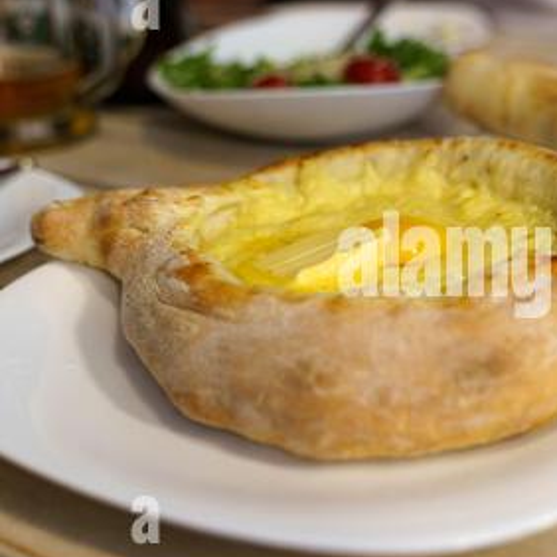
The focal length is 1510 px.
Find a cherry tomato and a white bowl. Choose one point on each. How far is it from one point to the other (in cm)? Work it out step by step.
Cherry tomato: pixel (372, 70), depth ≈ 88.5 cm
White bowl: pixel (322, 99), depth ≈ 82.1 cm
Offset across the image ≈ 3.5 cm
Depth offset = 88.5 - 82.1 = 6.4 cm
Total distance = √(offset across the image² + depth offset²) = √(3.5² + 6.4²) = 7.3 cm
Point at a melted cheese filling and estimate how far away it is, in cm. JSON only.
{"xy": [338, 208], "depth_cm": 63.6}
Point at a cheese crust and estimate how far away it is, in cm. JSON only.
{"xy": [443, 340], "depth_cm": 53.2}
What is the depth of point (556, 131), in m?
0.762
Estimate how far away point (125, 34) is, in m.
0.921
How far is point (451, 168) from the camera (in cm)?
65.6
